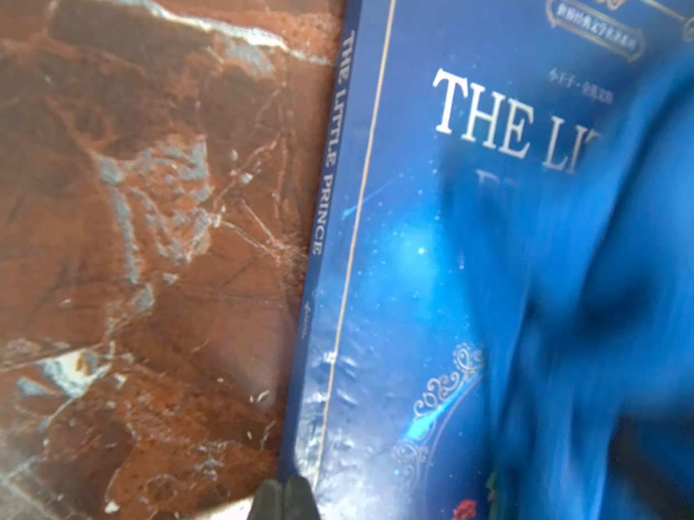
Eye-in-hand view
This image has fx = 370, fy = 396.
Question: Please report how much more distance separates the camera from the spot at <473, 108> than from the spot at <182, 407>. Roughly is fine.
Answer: Approx. 3 cm.

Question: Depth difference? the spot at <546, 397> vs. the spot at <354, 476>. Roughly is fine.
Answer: Approx. 2 cm.

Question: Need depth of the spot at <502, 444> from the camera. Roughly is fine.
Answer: Approx. 13 cm.

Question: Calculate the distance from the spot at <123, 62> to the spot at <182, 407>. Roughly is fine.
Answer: Approx. 7 cm.

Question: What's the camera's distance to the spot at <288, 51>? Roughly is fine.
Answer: Approx. 9 cm.

